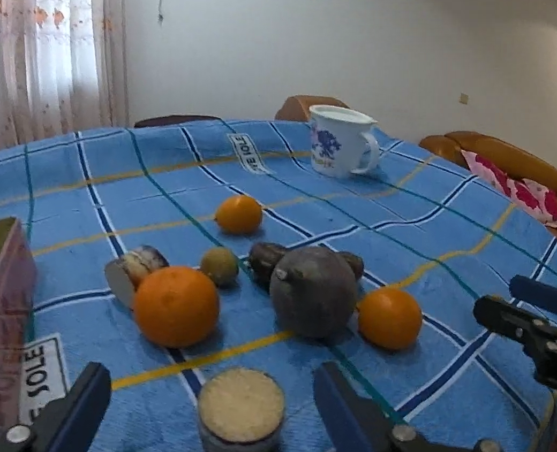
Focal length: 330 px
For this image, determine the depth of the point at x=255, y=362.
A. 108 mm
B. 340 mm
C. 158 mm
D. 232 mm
C.
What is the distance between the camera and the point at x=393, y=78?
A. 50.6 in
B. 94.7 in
B.
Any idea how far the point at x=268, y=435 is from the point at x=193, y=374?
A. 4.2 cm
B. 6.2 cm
B.
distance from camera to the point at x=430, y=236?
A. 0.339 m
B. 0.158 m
A.
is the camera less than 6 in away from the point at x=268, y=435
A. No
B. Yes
B.
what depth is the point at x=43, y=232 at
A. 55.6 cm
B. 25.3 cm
B.
